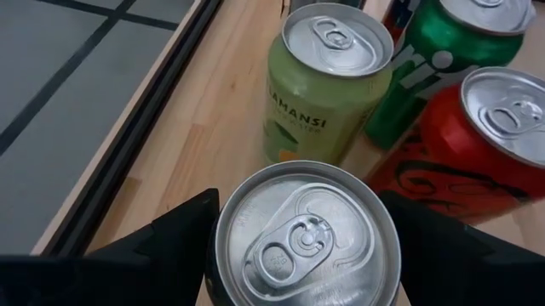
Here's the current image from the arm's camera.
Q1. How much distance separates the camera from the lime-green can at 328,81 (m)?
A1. 0.122 m

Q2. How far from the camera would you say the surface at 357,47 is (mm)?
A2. 125 mm

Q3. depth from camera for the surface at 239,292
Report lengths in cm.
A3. 7.6 cm

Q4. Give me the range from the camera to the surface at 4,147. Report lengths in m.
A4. 1.116 m

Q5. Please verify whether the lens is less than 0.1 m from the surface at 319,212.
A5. Yes

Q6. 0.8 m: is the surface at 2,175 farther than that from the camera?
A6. Yes

